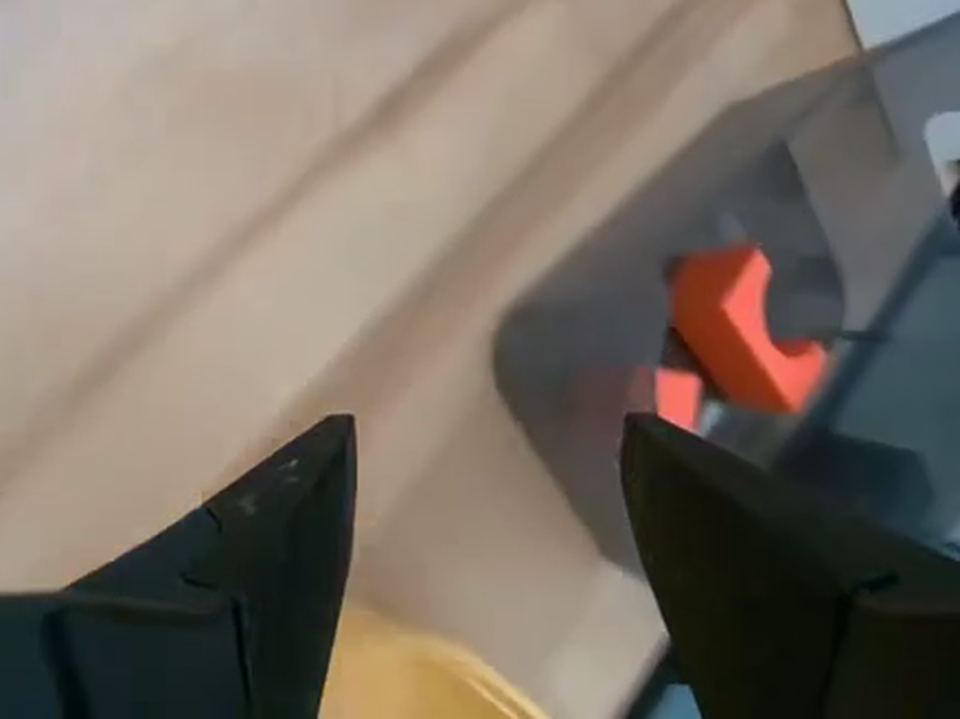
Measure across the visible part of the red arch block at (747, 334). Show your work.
Physical span: about 6.6 cm
Edge pixels: (697, 255), (795, 410)
Span in pixels = sqrt((795 - 697)^2 + (410 - 255)^2) = 183 px
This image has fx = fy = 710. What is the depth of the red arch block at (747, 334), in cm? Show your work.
Distance = focal length * physical span / span in pixels = 710 * 6.6 / 183 = 25.6 cm
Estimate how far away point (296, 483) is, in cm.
8.0
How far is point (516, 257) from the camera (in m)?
0.236
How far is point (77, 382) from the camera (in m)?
0.173
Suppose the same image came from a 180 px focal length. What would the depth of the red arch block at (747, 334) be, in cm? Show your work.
Distance = focal length * physical span / span in pixels = 180 * 6.6 / 183 = 6.5 cm
